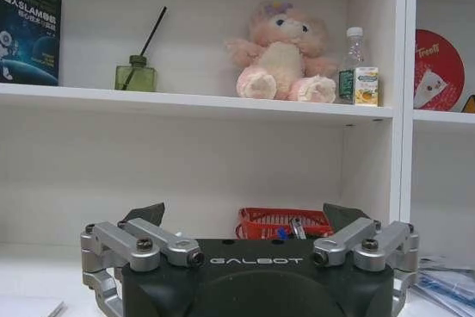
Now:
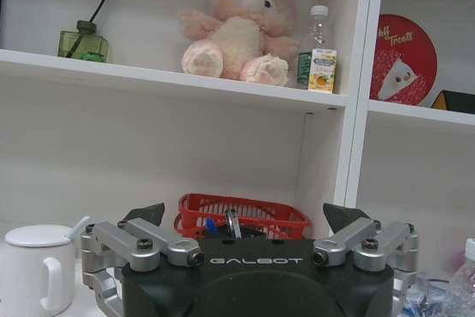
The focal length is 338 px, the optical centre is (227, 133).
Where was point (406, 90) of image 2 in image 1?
[438, 97]
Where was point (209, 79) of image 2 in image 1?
[269, 102]
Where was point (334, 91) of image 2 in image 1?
[379, 104]
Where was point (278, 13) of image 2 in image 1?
[314, 36]
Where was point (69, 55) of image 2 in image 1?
[124, 87]
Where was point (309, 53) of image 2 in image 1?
[350, 71]
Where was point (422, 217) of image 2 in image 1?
[462, 216]
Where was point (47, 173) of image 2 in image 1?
[108, 198]
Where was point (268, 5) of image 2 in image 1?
[305, 30]
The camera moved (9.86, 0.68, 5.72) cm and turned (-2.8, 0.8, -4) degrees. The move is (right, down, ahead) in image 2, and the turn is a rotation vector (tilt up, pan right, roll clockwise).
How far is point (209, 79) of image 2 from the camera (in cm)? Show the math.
In image 1: (269, 102)
Lens distortion: small
Corrected for the turn = (269, 102) rotated by (2.8, -0.8, 4) degrees = (267, 88)
Shift in x = 267 - 209 = 58 px
Pixels from centre = 267 - 227 = 40 px
Depth = (focal length * move right - pixels from centre * move ahead) / shift = (338 * 9.86 - 40 * 5.72) / 58 = (3332.68 - 228.8) / 58 = 3103.88 / 58 = 53.5 cm
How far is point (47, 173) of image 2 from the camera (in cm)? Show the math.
In image 1: (108, 198)
Lens distortion: small
Corrected for the turn = (108, 198) rotated by (2.8, -0.8, 4) degrees = (100, 173)
Shift in x = 100 - 47 = 53 px
Pixels from centre = 100 - 227 = -127 px
Depth = (focal length * move right - pixels from centre * move ahead) / shift = (338 * 9.86 - (-127) * 5.72) / 53 = (3332.68 - (-726.44)) / 53 = 4059.12 / 53 = 76.6 cm
